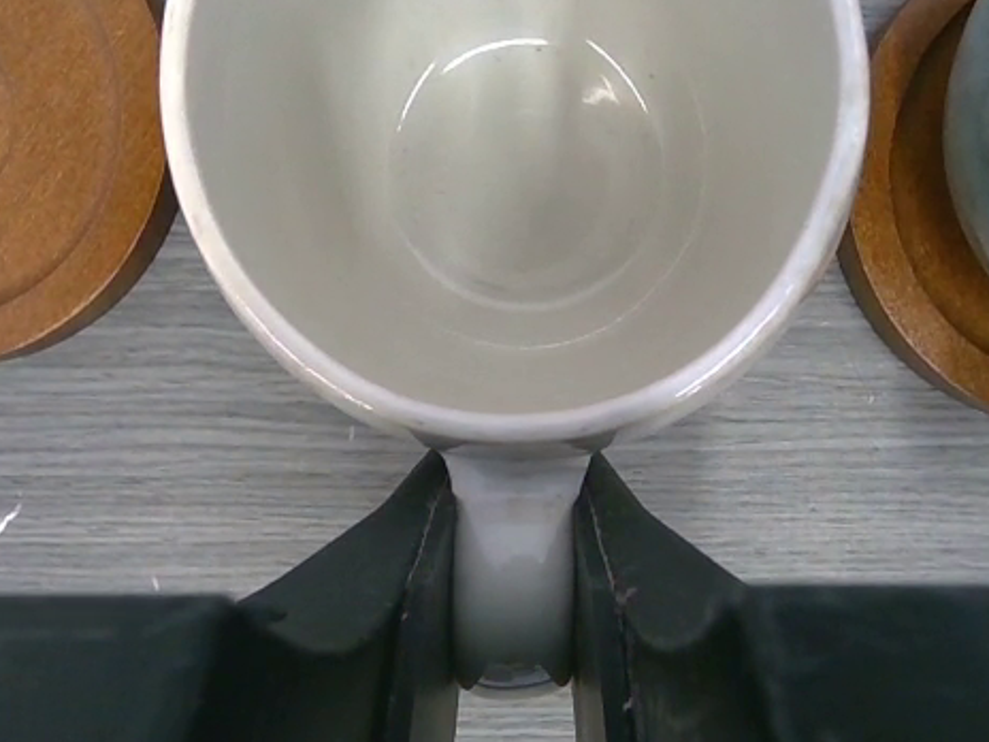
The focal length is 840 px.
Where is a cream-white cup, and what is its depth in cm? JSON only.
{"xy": [512, 103], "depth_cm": 15.7}
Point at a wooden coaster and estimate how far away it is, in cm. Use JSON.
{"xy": [15, 201], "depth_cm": 18.0}
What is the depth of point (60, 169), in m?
0.18
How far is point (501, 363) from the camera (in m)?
0.14
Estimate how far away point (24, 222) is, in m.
0.18
